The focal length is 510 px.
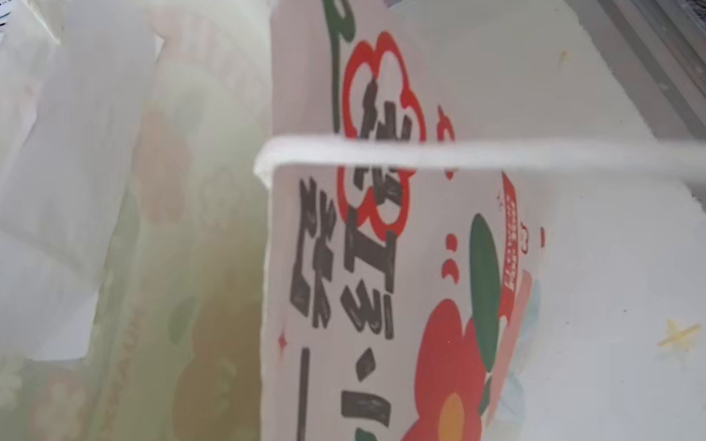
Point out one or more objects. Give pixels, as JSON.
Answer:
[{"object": "tall white paper bag", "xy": [71, 271]}]

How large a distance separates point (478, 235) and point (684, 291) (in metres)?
0.195

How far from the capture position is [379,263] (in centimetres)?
13.7

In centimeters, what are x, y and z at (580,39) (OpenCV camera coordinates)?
(16.1, -12.2, 41.6)

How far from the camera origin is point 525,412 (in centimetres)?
32.3

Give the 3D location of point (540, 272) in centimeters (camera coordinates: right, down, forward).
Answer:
(11.8, 3.4, 35.4)

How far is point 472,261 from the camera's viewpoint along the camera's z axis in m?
0.200

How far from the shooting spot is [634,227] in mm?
354

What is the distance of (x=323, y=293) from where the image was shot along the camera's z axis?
0.111m

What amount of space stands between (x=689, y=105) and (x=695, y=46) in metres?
0.071

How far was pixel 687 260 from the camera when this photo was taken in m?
0.339

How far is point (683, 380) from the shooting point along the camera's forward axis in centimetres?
31.4

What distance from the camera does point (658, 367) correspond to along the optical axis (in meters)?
0.319
